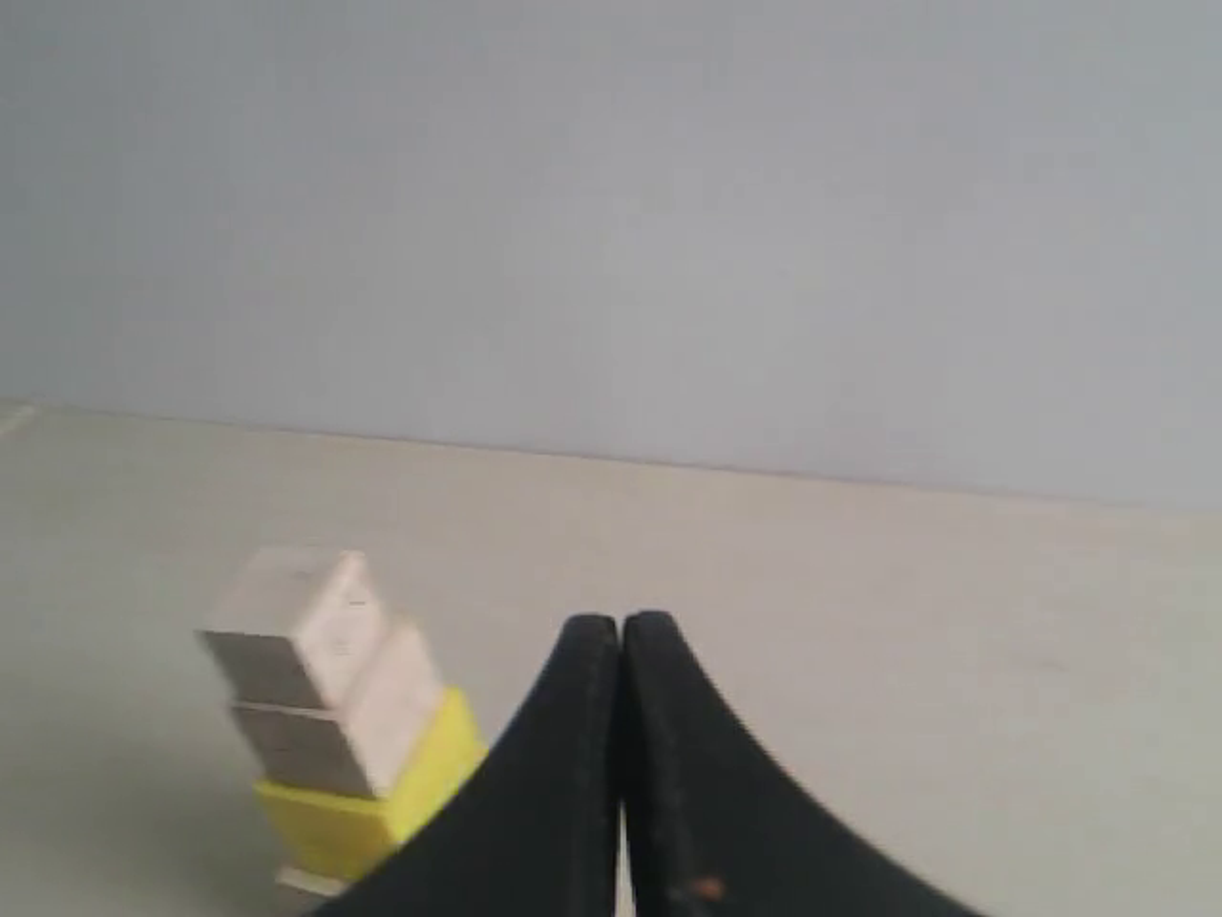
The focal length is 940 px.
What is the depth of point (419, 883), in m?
0.063
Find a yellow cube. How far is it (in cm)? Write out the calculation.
Location: (337, 835)
Endpoints: (285, 841), (482, 744)
Size in the image = sqrt((482 - 285)^2 + (841 - 744)^2) = 220 px
Physical size ≈ 8.7 cm
Distance = focal length * physical size / size in the image = 940 * 8.7 / 220 = 37.2 cm
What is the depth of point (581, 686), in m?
0.095
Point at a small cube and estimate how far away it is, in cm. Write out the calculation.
Location: (294, 631)
Endpoints: (211, 622), (384, 632)
Size in the image = sqrt((384 - 211)^2 + (632 - 622)^2) = 173 px
Physical size ≈ 5.9 cm
Distance = focal length * physical size / size in the image = 940 * 5.9 / 173 = 32.1 cm
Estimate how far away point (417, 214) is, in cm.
65.9
